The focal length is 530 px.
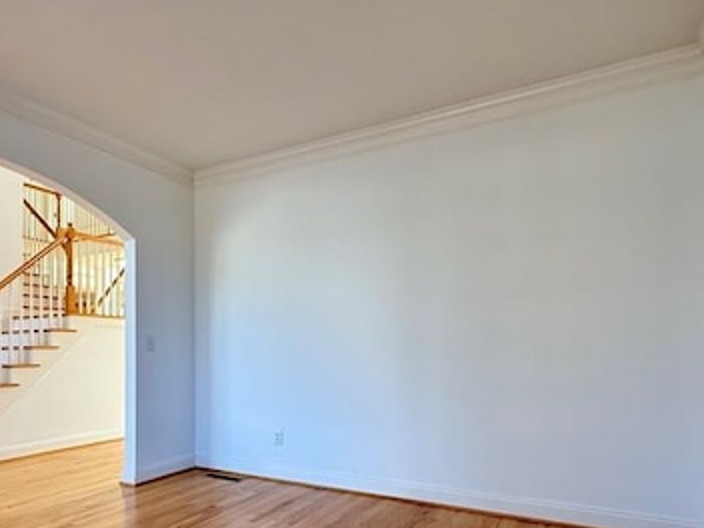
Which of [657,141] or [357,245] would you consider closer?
[657,141]

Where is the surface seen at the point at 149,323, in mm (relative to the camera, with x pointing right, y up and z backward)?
(-1724, -496, -4221)

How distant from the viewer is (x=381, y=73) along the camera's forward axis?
345 centimetres

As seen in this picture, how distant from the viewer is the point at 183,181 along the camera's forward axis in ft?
15.7

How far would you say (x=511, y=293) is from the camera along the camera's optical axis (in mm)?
3732

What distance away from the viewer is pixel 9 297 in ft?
20.1

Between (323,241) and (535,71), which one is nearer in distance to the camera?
(535,71)

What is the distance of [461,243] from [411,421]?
4.28ft

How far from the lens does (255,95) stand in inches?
141

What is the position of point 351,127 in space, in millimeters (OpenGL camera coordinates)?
(-55, 982, -4194)

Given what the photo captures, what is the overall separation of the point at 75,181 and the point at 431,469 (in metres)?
3.29

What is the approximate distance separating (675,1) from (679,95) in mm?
663

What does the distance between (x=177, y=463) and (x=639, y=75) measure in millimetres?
4288

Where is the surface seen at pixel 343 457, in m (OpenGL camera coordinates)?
(-0.08, -1.52, -4.03)

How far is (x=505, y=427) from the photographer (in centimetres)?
361

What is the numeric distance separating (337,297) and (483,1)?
214cm

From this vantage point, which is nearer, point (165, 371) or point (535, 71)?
point (535, 71)

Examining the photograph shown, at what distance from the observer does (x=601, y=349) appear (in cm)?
348

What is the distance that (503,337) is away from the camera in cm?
370

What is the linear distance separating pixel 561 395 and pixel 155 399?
120 inches

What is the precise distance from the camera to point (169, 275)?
14.8ft
